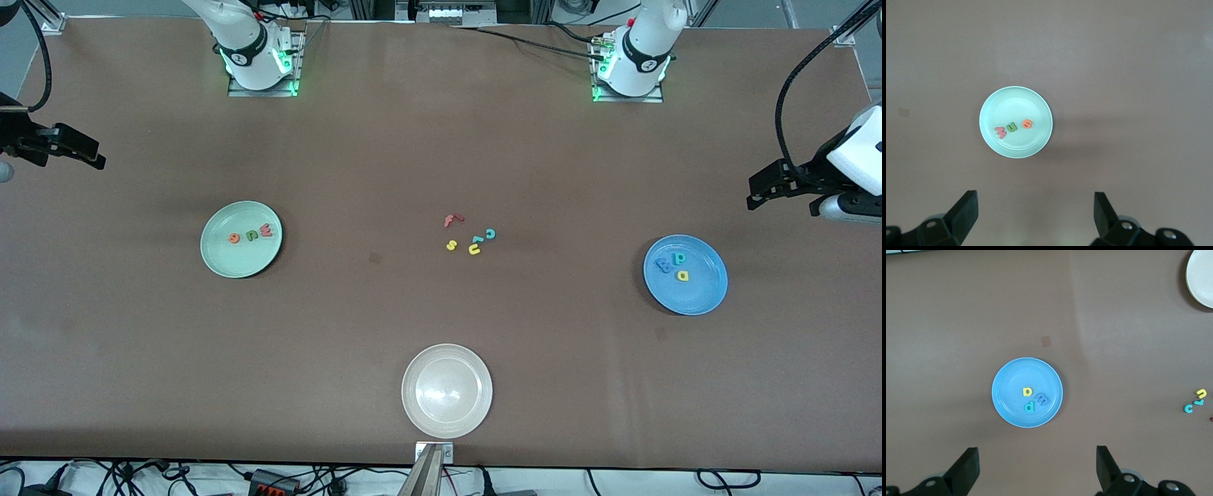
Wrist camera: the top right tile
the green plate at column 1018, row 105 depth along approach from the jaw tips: 39.4 centimetres
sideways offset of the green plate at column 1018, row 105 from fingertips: left 7.4 centimetres
